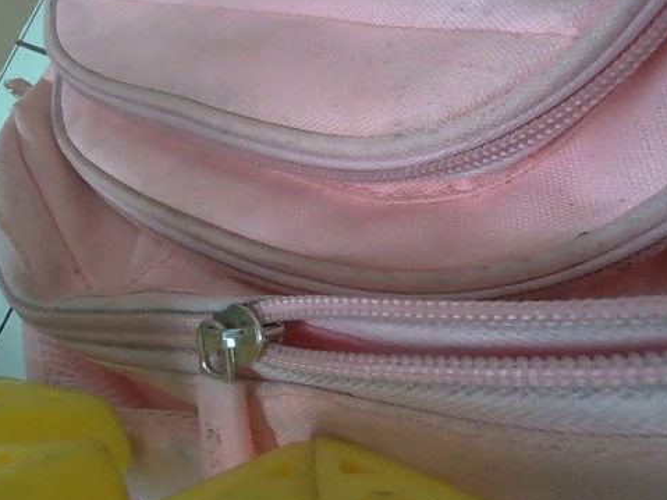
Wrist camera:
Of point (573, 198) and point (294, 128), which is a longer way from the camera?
Point (294, 128).
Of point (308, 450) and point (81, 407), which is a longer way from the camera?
Point (81, 407).
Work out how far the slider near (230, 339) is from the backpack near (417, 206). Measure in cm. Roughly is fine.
Approx. 5 cm.
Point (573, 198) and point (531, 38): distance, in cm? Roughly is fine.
Approx. 3 cm.
